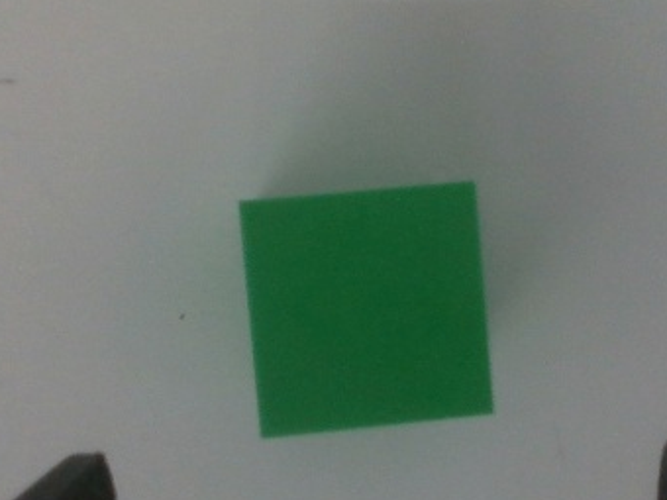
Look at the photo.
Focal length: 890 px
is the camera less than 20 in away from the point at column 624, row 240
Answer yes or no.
yes
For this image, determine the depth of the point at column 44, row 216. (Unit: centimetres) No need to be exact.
23
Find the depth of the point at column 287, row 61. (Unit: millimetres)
229
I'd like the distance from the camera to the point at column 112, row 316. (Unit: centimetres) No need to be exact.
23
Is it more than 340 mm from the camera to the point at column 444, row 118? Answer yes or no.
no
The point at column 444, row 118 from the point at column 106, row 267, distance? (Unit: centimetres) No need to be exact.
9
